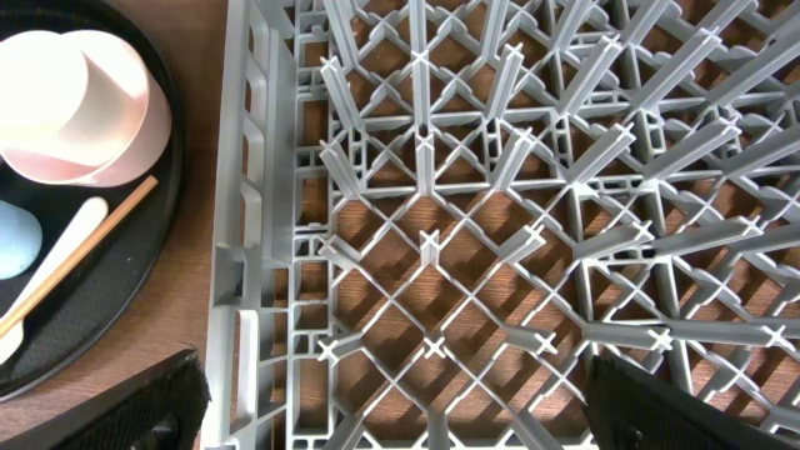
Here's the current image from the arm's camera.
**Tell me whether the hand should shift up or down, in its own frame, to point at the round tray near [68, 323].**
down

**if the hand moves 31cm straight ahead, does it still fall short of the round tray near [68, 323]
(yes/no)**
No.

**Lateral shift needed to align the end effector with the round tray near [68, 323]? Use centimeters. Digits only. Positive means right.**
-25.1

